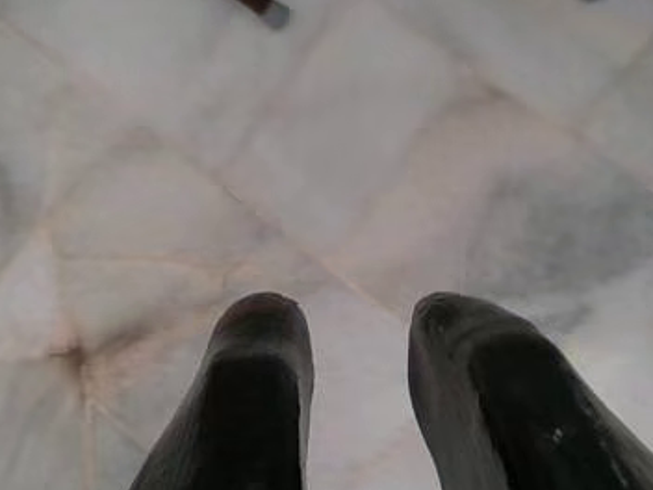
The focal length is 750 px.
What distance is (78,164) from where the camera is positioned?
773mm

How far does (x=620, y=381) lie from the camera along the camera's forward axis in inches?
26.94

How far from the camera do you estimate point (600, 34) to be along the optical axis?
0.834 m

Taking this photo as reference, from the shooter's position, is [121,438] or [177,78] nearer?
[121,438]

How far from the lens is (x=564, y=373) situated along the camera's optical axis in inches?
3.79

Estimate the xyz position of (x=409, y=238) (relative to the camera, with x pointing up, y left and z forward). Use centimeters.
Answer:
(0.5, -7.9, 73.1)

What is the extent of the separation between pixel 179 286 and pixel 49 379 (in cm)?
15.1

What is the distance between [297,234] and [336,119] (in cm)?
13.4

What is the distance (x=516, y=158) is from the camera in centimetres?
76.2

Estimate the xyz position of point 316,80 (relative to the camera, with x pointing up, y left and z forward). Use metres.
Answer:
(0.172, 0.012, 0.800)

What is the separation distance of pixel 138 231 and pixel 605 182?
1.526ft

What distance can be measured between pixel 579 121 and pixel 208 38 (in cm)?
40.2

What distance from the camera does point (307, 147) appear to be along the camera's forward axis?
76.9 cm

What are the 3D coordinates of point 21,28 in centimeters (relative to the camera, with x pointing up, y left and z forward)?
(24.5, 34.7, 83.7)

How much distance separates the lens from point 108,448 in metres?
0.671

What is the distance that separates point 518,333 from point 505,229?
65.2cm

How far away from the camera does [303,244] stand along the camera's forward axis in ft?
2.400

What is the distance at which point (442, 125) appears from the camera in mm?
779

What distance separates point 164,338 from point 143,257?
0.086 meters

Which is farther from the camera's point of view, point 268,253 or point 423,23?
point 423,23

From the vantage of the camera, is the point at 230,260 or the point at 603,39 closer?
the point at 230,260
